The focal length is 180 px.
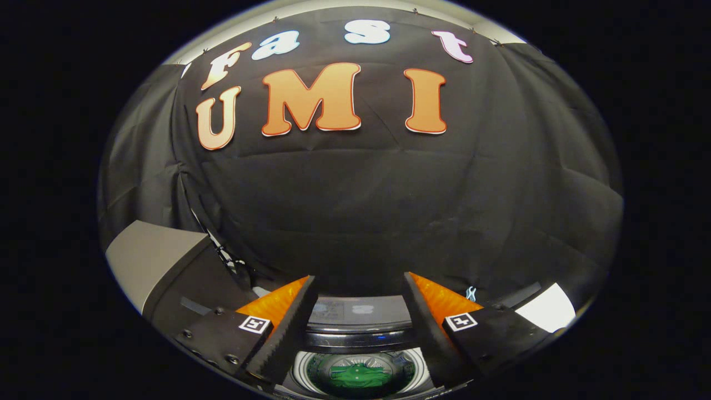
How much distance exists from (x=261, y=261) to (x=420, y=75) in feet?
4.385

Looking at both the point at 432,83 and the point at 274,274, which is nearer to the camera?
the point at 432,83

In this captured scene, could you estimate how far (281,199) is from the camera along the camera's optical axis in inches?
28.33

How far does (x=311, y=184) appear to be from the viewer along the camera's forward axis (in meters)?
0.682

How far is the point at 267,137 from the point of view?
60.4cm

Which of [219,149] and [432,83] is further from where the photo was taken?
[219,149]

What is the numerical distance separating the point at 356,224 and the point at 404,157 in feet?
1.175

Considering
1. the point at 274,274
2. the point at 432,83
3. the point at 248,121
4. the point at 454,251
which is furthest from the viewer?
the point at 274,274

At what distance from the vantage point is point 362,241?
30.47 inches

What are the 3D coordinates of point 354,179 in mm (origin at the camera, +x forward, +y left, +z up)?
(664, 17, 118)

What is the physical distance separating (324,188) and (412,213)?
36.8 cm

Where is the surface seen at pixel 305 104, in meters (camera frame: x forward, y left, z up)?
(0.547, 0.199, 0.435)

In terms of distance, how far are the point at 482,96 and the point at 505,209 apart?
0.611 meters

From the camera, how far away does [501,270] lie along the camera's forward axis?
0.792 meters

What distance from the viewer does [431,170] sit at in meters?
0.636

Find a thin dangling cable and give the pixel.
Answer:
[224, 257]

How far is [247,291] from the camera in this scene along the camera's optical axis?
3.195ft

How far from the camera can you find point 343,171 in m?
0.653
